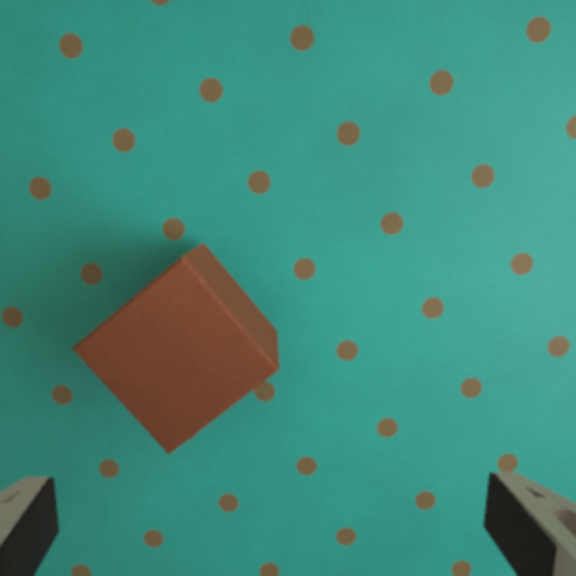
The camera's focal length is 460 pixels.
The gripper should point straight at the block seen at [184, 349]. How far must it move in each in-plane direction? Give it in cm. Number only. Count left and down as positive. [1.9, -2.7]
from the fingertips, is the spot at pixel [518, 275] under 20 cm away yes
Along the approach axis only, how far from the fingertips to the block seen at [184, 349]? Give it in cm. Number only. 1.3
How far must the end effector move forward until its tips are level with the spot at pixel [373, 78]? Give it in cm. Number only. 4.5
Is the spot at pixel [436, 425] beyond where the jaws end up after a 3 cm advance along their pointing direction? yes
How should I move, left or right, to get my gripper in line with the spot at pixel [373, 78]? right
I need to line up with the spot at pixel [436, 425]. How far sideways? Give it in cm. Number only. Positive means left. -5.0
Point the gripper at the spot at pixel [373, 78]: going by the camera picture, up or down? up
